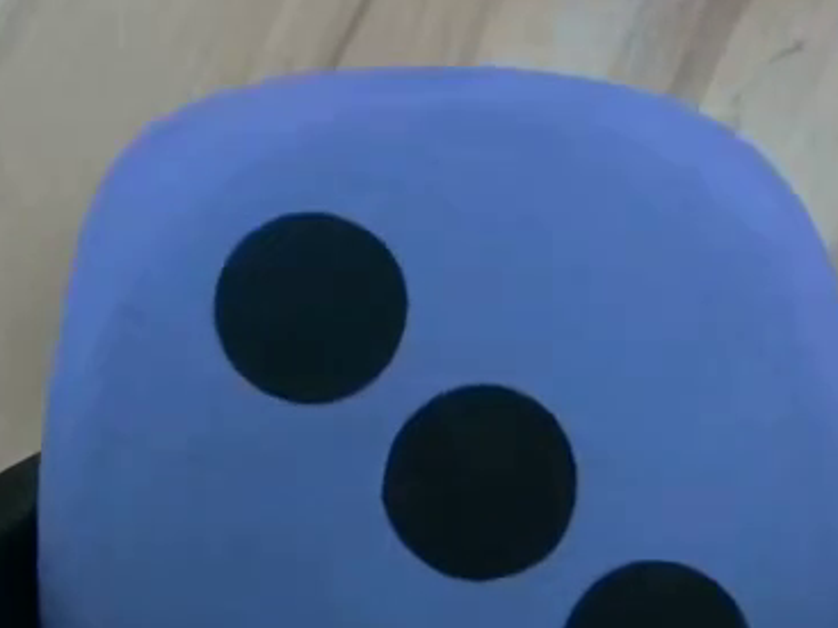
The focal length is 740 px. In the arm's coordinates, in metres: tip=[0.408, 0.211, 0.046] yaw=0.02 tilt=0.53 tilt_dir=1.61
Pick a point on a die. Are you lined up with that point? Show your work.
Die: pixel (457, 473)
Going straight down, the gripper lands at: (409, 445)
Gap right in the image ≈ 0.001 m
Gap up in the image ≈ -0.003 m
Image right, in the arm's axes = (cos(yaw), sin(yaw)) = (cos(0.02), sin(0.02)) = (1.000, 0.020)
Image up, in the arm's axes = (-sin(yaw), cos(yaw)) = (-0.020, 1.000)
Move = gap right × image right + gap up × image up = 0.001 × (1.000, 0.020) + (-0.003) × (-0.020, 1.000) = (0.001, -0.003) m
New position = tip + move = (0.408, 0.211) + (0.001, -0.003) = (0.409, 0.208) m
Length of the move = √(0.001² + (-0.003)²) = 0.003 m
Lined up (within 0.02 m)? 0.003 < 0.02, so yes
